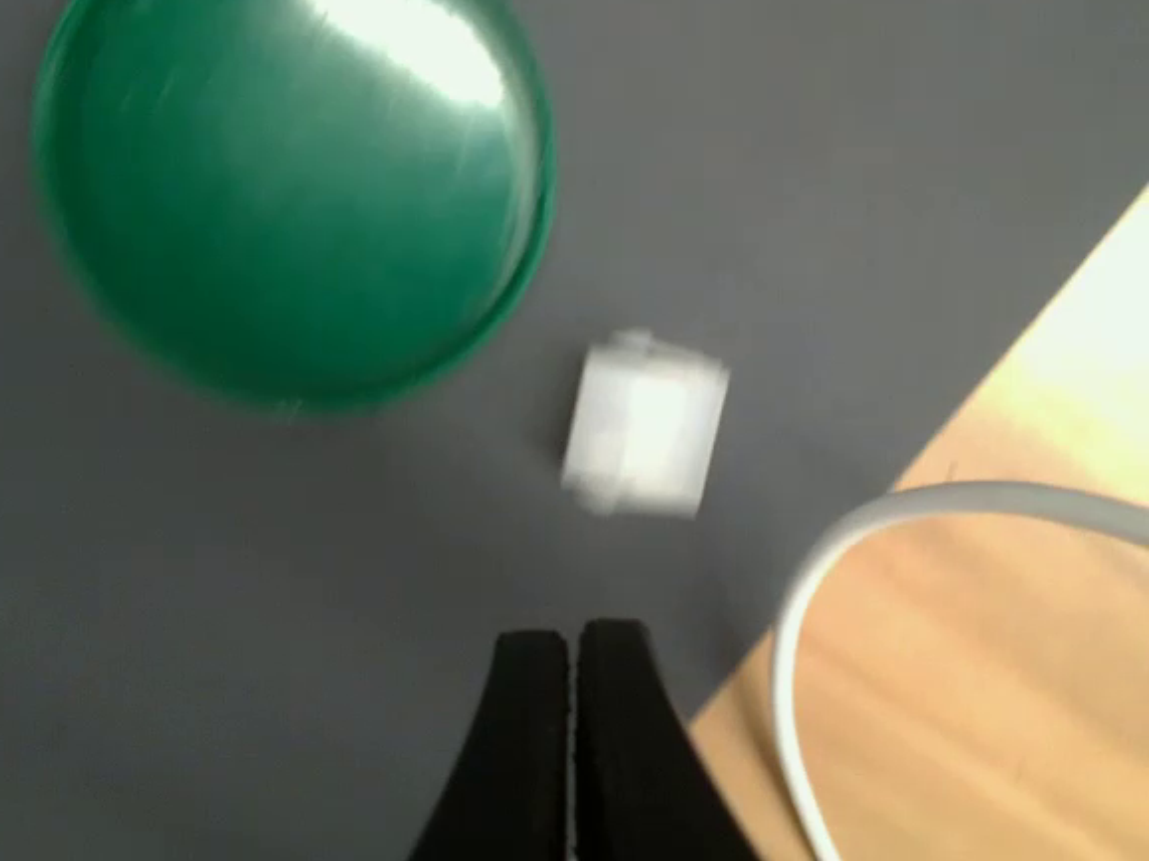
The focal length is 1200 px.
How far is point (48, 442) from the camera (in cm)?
22.5
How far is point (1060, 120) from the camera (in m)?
0.207
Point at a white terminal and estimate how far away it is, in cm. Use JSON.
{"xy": [647, 424], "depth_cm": 20.6}
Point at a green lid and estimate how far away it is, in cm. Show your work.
Location: (291, 150)
Edge pixels: (36, 159), (553, 159)
Apparent span = 553 - 36 = 517 px
Real span ≈ 9.0 cm
Distance = focal length × real span / apparent span = 1200 × 9.0 / 517 = 20.9 cm
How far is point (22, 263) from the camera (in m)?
0.220
